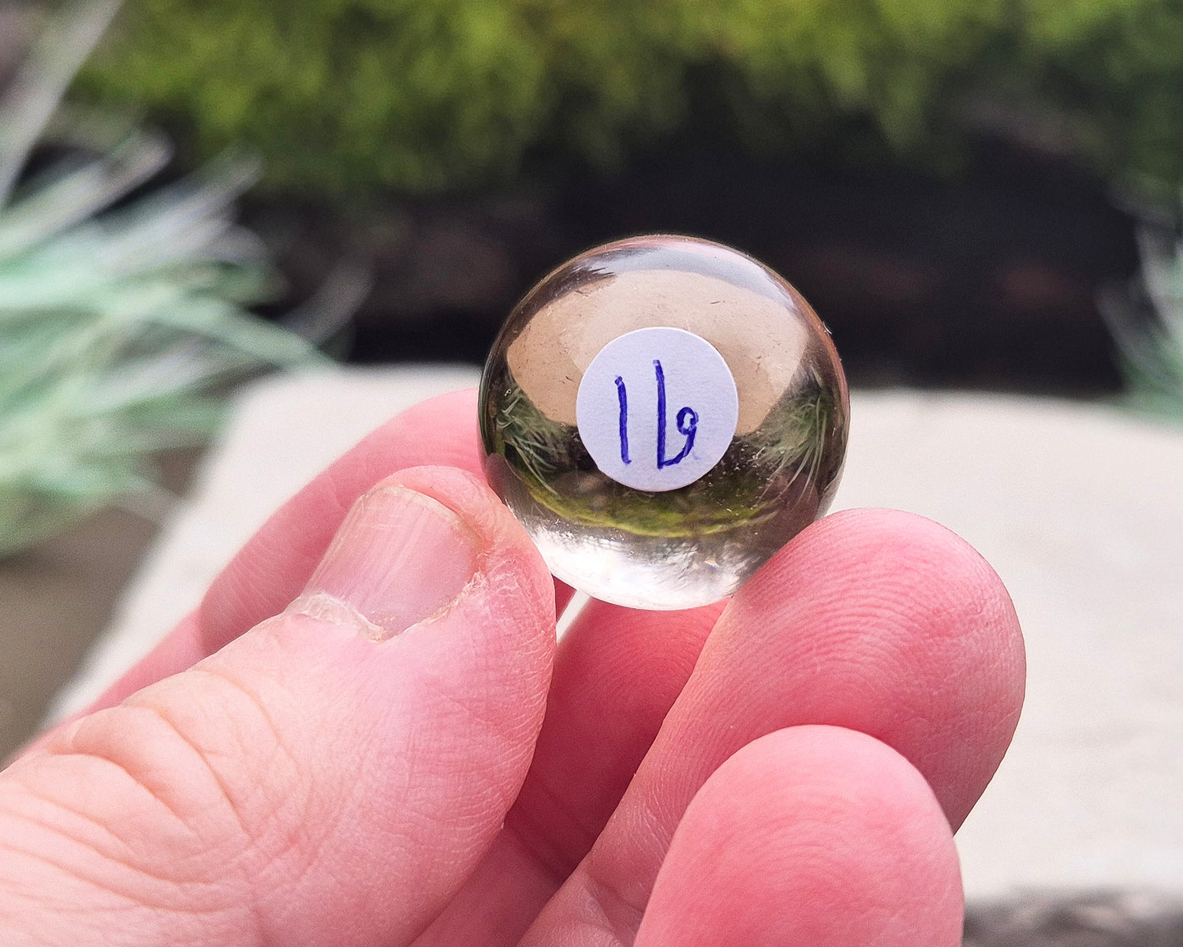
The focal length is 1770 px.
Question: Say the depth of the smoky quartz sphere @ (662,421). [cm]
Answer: About 10.6 centimeters from the camera.

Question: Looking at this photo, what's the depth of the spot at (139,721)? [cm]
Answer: It's roughly 10.5 centimeters from the lens.

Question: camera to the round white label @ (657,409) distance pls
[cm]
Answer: Maybe 10.6 centimeters.

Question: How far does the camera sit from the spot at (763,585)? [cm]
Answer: Close to 11.3 centimeters.

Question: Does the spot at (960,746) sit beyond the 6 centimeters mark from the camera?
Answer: yes

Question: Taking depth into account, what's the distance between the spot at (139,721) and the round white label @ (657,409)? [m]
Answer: Approximately 0.036 meters.

